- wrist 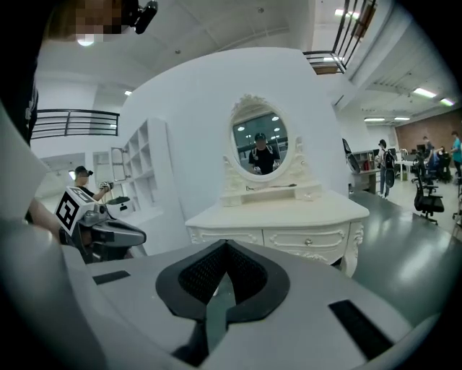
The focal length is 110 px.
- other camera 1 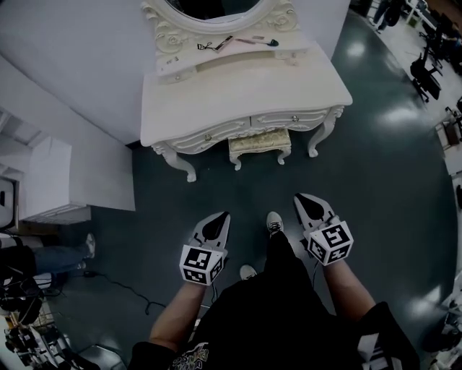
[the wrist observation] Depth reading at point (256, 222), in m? Maybe 0.503 m.
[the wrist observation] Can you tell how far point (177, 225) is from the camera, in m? Looks like 1.168 m.
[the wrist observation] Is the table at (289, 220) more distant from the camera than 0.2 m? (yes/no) Yes.
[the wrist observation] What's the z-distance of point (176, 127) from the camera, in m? About 1.098 m from the camera.
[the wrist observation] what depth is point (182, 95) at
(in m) Somewhere near 1.008 m.
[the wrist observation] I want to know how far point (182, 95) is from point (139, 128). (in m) Somewhere around 0.668 m.
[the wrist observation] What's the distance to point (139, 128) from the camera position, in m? I'd estimate 1.047 m.
